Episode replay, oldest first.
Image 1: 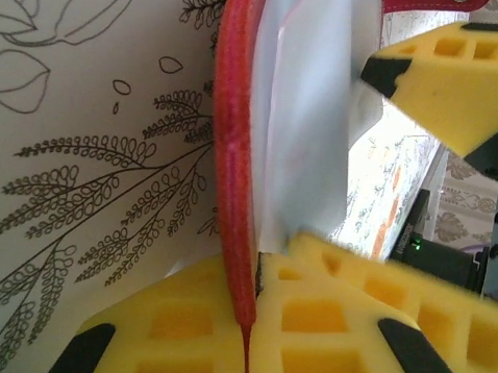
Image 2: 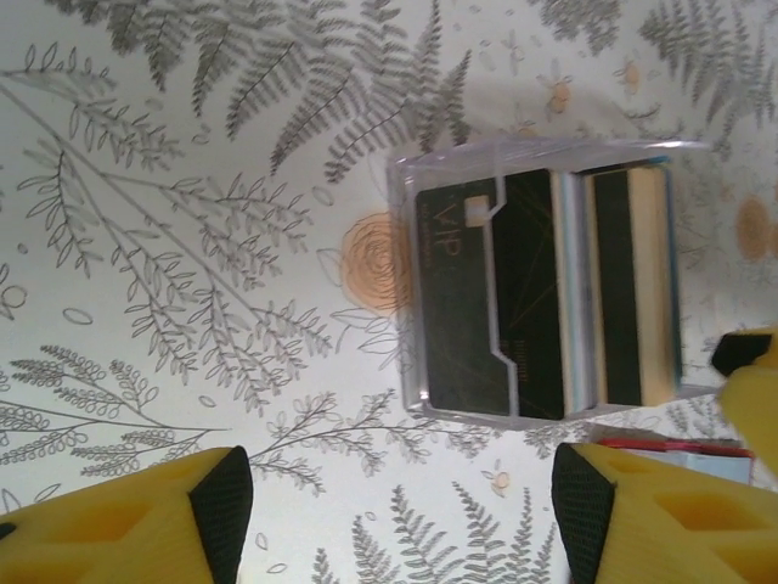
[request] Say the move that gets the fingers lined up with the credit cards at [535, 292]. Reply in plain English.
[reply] The horizontal and vertical correction to target the credit cards at [535, 292] is 4.7 cm to the right and 0.0 cm up.
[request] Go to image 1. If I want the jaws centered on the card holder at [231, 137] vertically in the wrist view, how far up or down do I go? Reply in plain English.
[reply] In end-effector coordinates, the vertical delta from the gripper's pointing axis to the card holder at [231, 137] is 4.1 cm up.
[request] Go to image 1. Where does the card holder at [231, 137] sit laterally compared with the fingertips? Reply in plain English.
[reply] To line the gripper up with the card holder at [231, 137], it needs to move 0.3 cm to the left.
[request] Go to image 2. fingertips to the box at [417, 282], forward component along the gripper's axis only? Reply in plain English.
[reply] The forward offset of the box at [417, 282] from the gripper's fingertips along the gripper's pointing direction is 10.6 cm.
